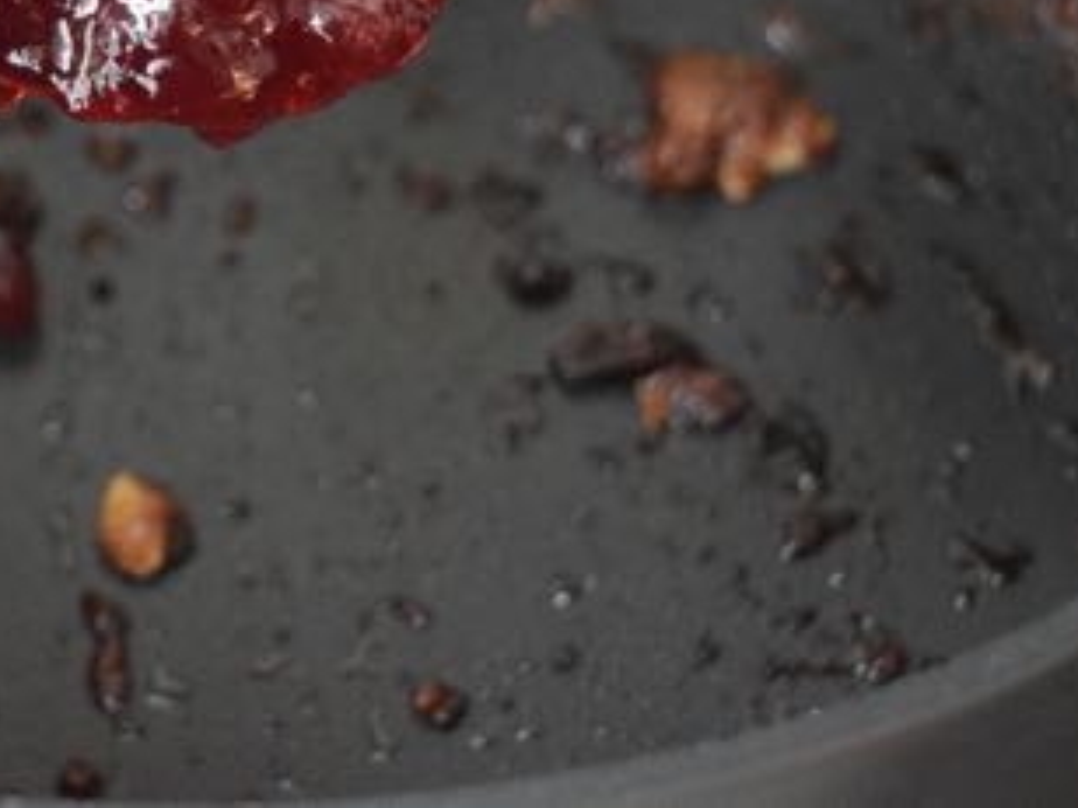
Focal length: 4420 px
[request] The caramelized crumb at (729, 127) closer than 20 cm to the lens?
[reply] Nope
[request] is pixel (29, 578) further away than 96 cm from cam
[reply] Nope
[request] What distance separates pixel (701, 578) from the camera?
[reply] Approximately 44.5 cm
